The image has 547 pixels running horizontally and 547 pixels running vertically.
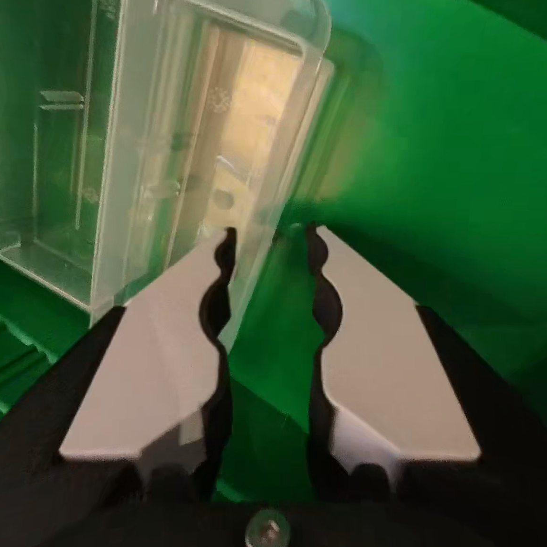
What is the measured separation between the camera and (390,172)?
0.139 m

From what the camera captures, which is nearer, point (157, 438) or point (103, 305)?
point (157, 438)

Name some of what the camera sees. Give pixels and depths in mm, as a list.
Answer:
- green bin (506, 109): 119 mm

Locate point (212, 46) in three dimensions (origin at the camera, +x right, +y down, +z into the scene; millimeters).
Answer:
(-23, -85, 143)

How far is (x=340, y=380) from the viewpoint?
75mm

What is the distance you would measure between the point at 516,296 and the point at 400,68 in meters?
0.090

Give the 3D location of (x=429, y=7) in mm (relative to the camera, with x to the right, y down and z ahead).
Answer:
(47, -80, 115)

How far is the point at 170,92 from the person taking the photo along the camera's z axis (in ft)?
0.468

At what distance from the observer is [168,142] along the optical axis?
0.158 m

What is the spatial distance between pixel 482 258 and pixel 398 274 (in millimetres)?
30

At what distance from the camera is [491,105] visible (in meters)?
0.120

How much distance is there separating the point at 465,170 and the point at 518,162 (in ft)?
0.050

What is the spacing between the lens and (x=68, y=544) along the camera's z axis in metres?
0.048

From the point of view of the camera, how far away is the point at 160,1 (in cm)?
11.4

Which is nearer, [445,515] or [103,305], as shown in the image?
[445,515]

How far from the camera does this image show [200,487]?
154 mm
